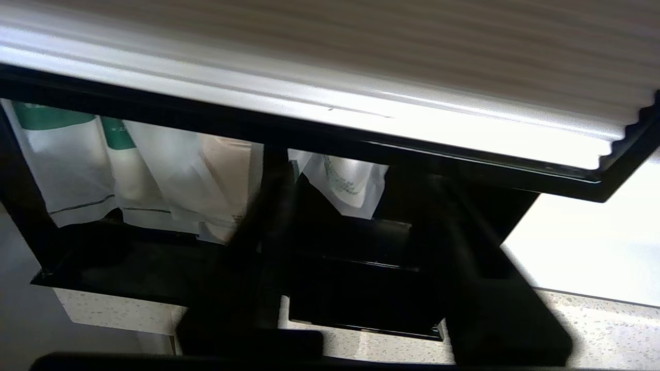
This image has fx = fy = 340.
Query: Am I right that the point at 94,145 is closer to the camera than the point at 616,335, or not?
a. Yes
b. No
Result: a.
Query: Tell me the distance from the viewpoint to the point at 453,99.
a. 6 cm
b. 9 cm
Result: b.
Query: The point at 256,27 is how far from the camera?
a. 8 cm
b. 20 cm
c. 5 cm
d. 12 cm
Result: a.
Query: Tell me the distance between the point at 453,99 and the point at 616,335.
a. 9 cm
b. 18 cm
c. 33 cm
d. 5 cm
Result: c.
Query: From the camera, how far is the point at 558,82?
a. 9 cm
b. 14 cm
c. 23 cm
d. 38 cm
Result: a.
